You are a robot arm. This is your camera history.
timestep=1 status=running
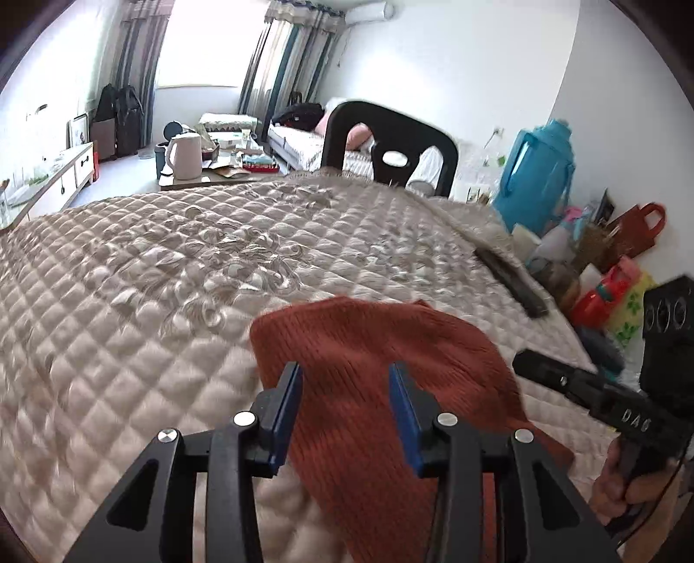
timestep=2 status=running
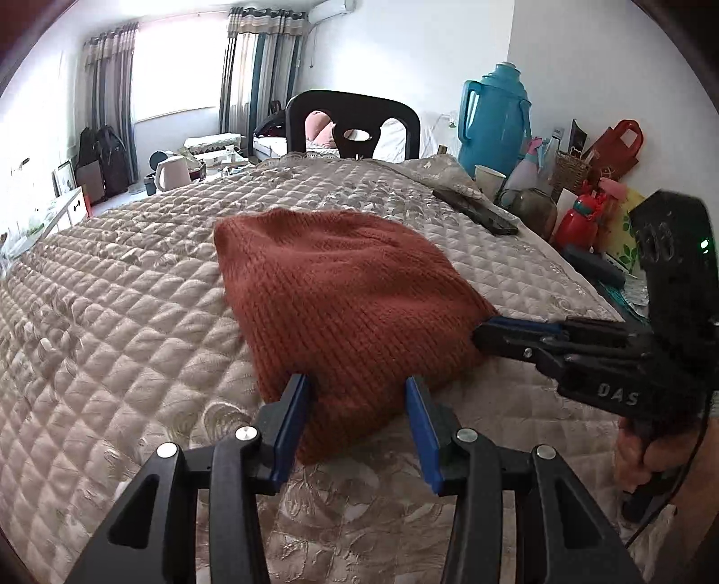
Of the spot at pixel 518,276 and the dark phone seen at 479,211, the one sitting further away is the dark phone seen at 479,211.
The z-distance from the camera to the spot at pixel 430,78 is 1701 mm.
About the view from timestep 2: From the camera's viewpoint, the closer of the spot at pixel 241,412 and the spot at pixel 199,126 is the spot at pixel 241,412.
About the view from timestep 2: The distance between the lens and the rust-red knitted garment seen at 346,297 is 151 mm.
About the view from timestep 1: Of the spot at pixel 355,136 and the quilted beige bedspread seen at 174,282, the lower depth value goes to the quilted beige bedspread seen at 174,282.
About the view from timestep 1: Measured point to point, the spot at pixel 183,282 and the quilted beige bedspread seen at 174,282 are 9 mm apart.
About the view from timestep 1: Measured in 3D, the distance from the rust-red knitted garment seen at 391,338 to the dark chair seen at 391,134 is 527 mm.
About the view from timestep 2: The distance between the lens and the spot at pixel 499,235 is 378 mm.
